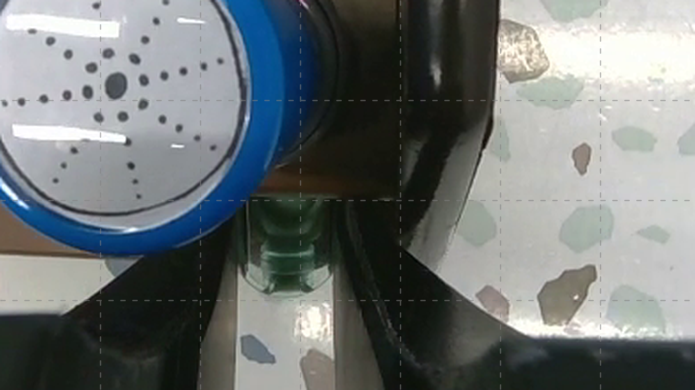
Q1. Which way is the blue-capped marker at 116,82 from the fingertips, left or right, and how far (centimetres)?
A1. left: 1.2

